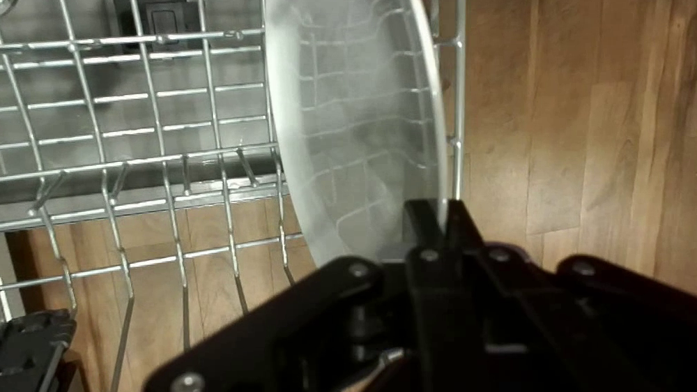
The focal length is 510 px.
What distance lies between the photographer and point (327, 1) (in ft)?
0.732

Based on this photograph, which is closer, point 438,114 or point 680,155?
point 438,114

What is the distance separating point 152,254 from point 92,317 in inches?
6.37

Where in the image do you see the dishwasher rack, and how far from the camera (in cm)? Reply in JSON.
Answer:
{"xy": [73, 44], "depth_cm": 32.2}

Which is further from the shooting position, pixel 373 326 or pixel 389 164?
pixel 389 164

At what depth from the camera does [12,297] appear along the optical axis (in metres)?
0.800

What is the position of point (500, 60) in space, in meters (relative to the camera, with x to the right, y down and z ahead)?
(0.315, -0.283, 1.060)

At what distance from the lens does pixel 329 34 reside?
0.230 m

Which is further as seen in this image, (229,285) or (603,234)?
(603,234)

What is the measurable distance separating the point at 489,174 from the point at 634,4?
481mm

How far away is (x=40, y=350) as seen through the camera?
33.9cm

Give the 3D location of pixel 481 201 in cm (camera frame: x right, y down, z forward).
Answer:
(30.0, 1.3, 115.0)

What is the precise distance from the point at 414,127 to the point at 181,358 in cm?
11.8

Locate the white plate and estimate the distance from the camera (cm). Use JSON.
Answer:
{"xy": [354, 102], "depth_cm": 22.5}

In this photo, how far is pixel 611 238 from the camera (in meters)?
1.281

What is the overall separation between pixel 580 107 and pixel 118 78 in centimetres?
95.1

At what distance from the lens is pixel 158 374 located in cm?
8.8

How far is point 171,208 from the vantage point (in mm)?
377

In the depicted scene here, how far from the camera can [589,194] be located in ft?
4.009
